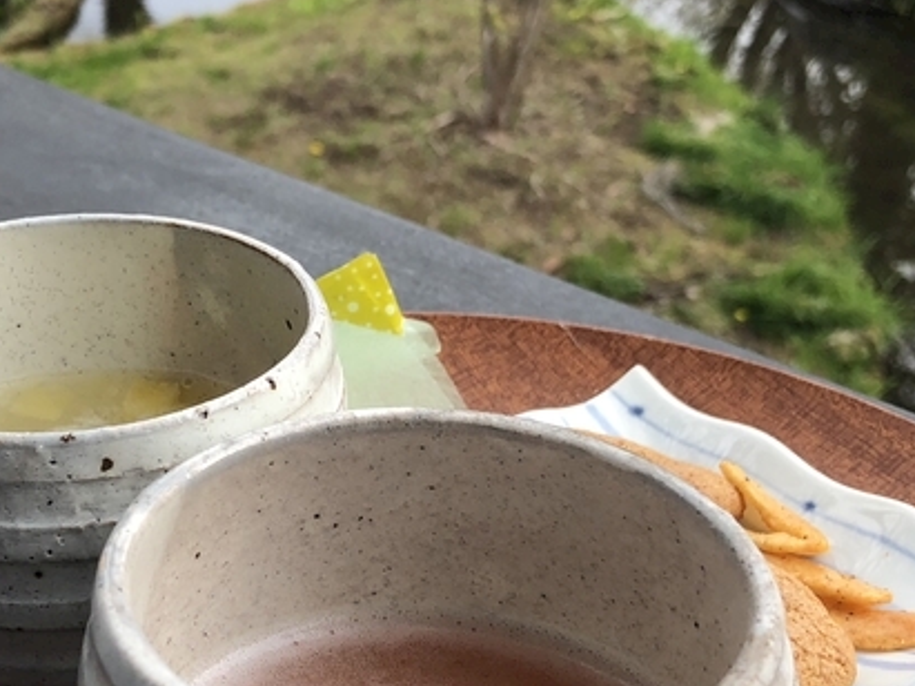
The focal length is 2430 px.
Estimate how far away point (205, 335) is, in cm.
44.7
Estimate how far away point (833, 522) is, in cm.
47.1
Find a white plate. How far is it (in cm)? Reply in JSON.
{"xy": [860, 551], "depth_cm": 46.5}
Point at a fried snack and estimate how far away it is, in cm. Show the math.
Position in the image: (684, 473)
Opposite edges: (586, 430), (740, 504)
Span in the image = sqrt((740 - 586)^2 + (504 - 430)^2) = 171 px
Actual span: about 3.3 cm
Depth = focal length * actual span / span in the image = 2430 * 3.3 / 171 = 46.9 cm
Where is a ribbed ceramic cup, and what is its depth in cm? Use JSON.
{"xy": [25, 504], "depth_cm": 38.7}
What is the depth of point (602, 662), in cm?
38.7
